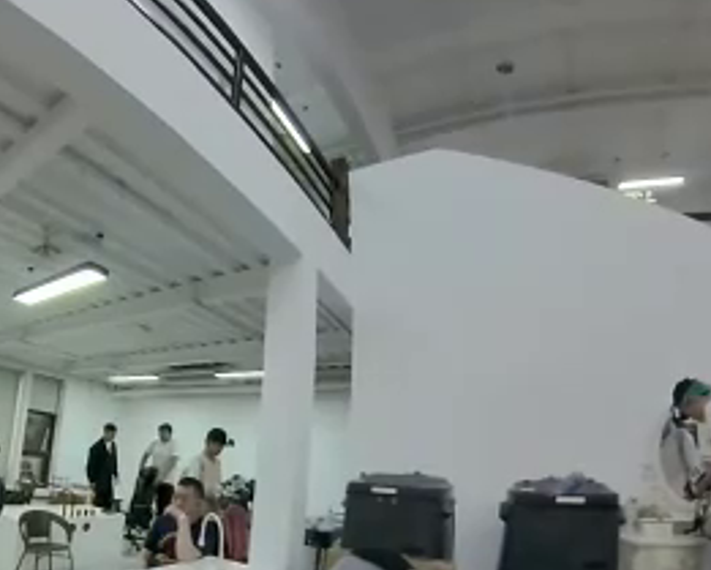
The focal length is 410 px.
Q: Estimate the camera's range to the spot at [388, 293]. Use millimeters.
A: 3249
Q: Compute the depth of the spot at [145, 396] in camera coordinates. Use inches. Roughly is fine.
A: 202
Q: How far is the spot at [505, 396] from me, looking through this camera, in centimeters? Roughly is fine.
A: 270
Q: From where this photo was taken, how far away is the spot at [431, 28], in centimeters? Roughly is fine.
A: 522
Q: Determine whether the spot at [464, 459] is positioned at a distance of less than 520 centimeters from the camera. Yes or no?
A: yes
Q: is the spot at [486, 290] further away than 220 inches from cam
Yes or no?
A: no
